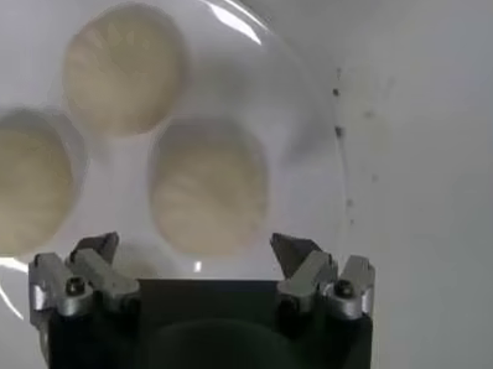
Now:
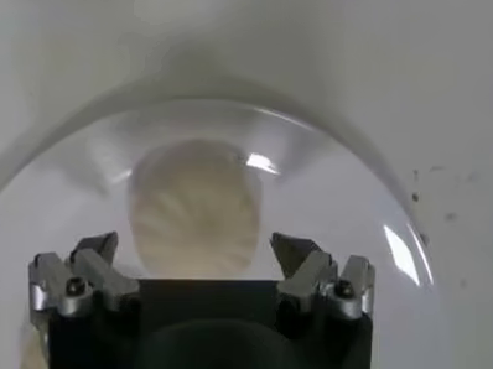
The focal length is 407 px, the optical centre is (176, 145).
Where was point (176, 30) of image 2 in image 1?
out of view
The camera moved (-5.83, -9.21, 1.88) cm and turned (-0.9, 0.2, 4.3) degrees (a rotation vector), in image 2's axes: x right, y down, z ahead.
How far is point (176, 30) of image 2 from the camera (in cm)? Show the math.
Match in image 1: out of view, so can't triangulate
Depth by eye ≈ 26.5 cm
